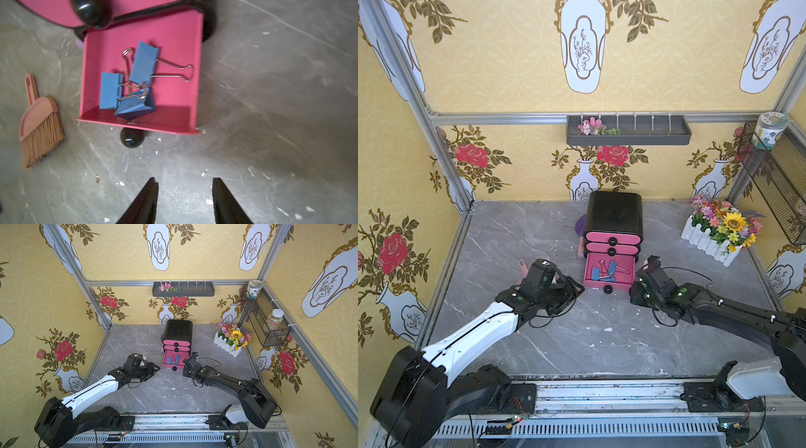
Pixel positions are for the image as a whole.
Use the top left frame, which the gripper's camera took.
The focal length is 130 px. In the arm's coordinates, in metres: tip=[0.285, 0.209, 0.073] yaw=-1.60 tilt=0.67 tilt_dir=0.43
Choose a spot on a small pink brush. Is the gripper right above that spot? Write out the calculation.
Small pink brush: at (39, 124)
Spot straight below the gripper: (201, 162)
Gap right in the image: about -0.333 m
Gap up in the image: about 0.047 m
Image right, in the arm's axes = (cos(yaw), sin(yaw)) = (cos(-1.60), sin(-1.60)) = (-0.029, -1.000)
Image up, in the arm's axes = (-sin(yaw), cos(yaw)) = (1.000, -0.029)
Move = gap right * image right + gap up * image up = -0.333 * (-0.029, -1.000) + 0.047 * (1.000, -0.029) = (0.057, 0.332) m
Target = tip + move = (0.285, 0.209) + (0.057, 0.332) = (0.342, 0.541) m
Distance to move = sqrt(0.057^2 + 0.332^2) = 0.337 m
Lined up (within 0.02 m)? 0.337 >= 0.02, so no
